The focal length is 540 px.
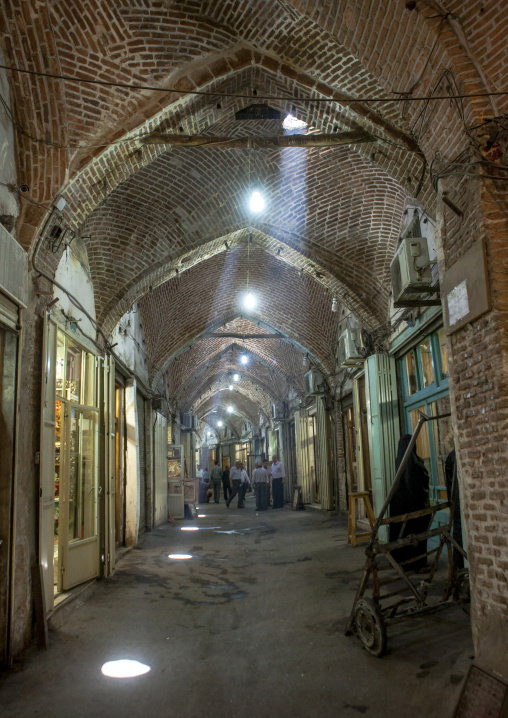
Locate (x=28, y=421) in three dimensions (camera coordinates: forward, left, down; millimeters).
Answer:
(4738, 1995, 553)

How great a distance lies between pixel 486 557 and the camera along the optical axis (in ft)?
12.5

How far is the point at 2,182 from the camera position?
15.1 ft

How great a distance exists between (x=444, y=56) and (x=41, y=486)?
196 inches

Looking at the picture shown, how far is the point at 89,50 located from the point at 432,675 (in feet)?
19.5

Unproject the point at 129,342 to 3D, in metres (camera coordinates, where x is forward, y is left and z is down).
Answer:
(10.44, 2.43, -0.32)

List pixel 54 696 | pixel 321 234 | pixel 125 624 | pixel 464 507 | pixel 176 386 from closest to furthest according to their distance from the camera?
pixel 54 696, pixel 464 507, pixel 125 624, pixel 321 234, pixel 176 386

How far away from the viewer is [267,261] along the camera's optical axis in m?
12.5

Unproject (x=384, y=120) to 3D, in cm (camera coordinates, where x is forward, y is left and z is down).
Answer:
(548, -133, -244)

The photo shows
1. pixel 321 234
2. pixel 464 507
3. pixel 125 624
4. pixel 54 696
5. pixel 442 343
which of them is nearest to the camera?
pixel 54 696

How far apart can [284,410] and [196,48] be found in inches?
637

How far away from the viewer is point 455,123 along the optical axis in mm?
4352

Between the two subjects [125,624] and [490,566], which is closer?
[490,566]

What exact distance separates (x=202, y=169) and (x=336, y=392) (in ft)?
23.9

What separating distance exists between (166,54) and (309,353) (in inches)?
380

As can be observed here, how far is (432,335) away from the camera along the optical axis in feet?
24.1

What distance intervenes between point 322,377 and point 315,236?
5.66 meters

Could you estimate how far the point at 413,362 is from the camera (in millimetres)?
8453

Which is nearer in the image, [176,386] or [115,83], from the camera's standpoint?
[115,83]

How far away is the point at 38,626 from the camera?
443 cm

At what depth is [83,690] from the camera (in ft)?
11.8

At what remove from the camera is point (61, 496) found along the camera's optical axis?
5953 millimetres

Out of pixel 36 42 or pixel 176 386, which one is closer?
pixel 36 42
